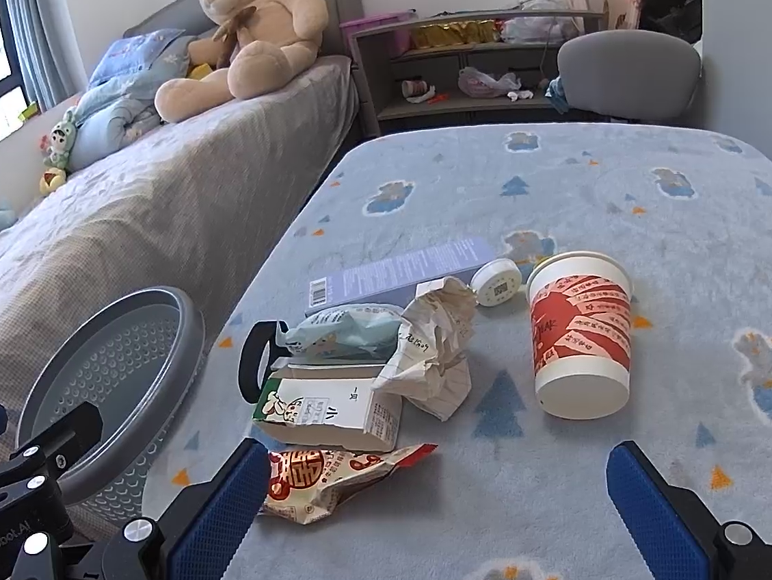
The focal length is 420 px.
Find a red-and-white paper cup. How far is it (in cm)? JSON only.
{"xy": [581, 333], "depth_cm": 21.5}
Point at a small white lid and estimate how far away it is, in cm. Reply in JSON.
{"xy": [496, 283], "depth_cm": 30.5}
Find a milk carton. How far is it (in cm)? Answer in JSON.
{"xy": [330, 409], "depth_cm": 24.2}
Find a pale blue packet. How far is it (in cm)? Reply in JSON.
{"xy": [344, 333], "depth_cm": 26.4}
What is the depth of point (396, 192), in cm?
49.4
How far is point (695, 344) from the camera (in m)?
0.264
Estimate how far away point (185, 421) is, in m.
0.280
